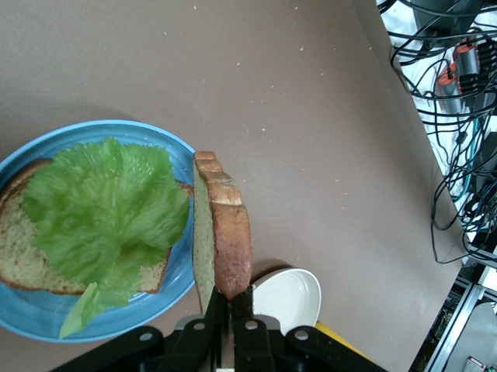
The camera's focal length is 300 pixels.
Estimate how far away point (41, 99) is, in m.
0.220
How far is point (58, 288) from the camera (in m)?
0.246
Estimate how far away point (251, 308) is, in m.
0.135
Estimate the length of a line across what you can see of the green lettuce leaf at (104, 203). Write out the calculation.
Actual size ≈ 13.7 cm
Endpoints: (87, 144), (132, 294)
Size in pixels = √((132 - 87)² + (294 - 144)²) = 157 px
